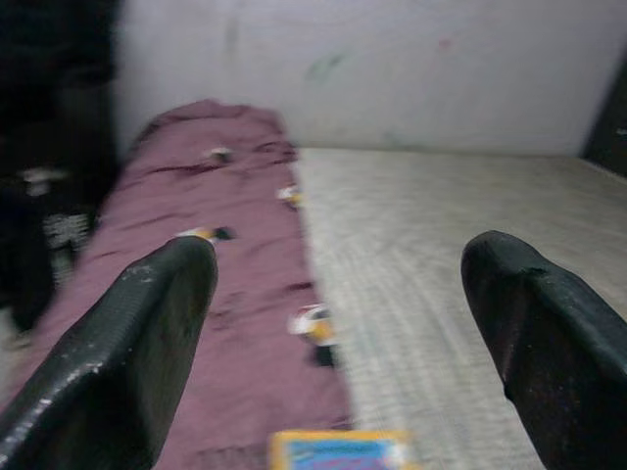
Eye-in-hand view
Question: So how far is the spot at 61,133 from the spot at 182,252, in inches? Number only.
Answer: 42.0

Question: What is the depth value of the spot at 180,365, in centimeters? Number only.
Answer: 8.2

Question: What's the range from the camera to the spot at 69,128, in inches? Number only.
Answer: 38.0

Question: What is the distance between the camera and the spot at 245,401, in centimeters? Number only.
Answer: 48.1

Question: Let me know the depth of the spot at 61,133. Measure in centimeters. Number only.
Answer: 94.8

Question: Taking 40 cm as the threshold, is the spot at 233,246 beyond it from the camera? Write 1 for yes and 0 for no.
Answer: 1

